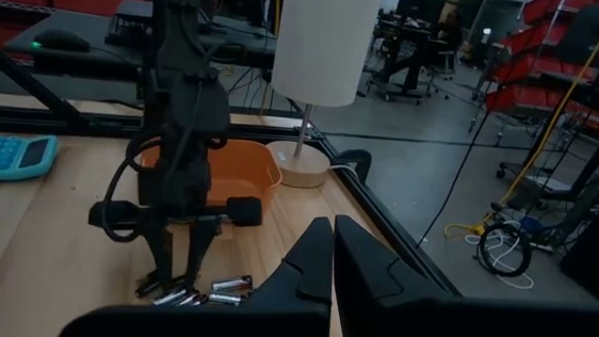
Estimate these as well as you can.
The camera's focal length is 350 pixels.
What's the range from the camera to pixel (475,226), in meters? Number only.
2.25
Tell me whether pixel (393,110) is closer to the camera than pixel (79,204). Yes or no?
No.
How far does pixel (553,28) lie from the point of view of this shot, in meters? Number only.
3.34
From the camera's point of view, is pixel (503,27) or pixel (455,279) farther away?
pixel (503,27)
